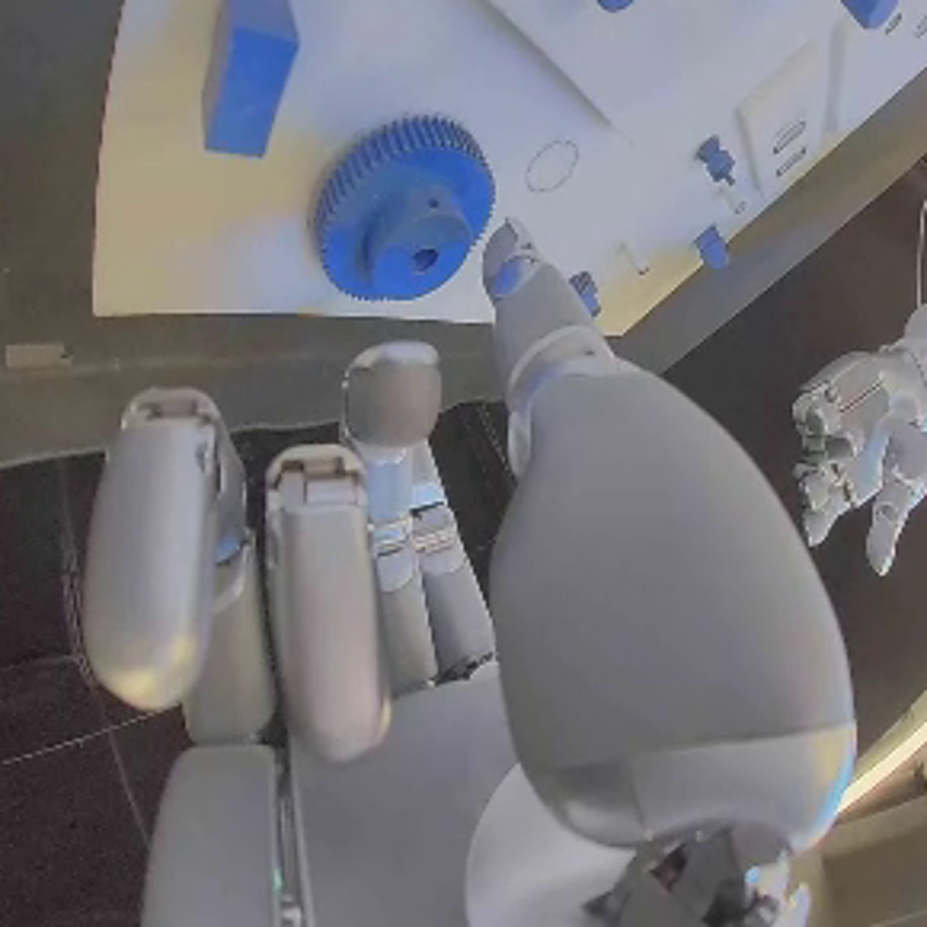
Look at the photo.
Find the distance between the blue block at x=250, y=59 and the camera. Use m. ~0.053 m
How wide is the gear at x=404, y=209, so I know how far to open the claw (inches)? ~2.2 in
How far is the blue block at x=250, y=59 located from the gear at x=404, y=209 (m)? ~0.061 m
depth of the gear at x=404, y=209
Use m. ~0.113 m
